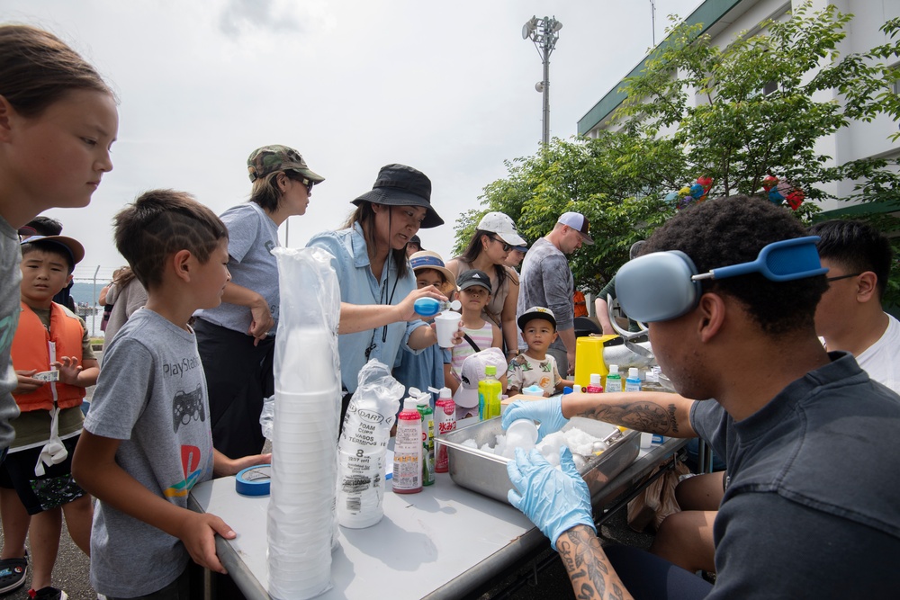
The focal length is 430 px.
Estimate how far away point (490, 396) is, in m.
2.207
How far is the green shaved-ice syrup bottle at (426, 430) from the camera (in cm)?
166.3
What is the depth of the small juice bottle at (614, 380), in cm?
262.3
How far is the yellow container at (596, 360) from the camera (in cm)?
288.1
